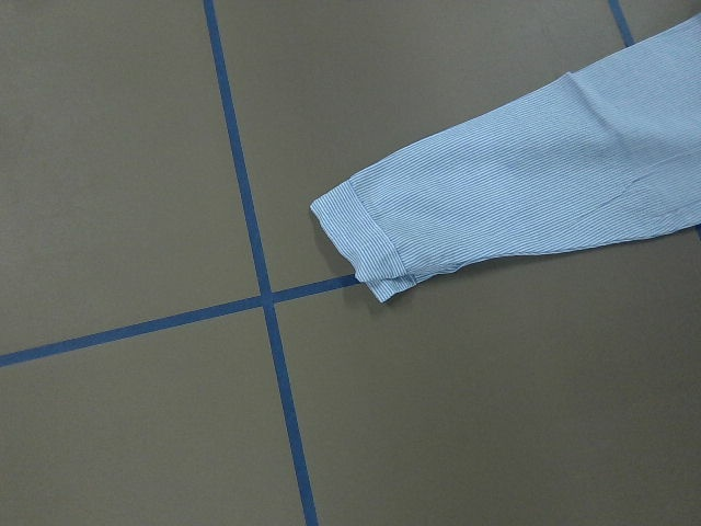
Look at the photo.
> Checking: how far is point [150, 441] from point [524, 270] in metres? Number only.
0.358
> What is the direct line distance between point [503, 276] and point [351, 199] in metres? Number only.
0.154
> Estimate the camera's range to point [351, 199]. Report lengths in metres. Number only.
0.468
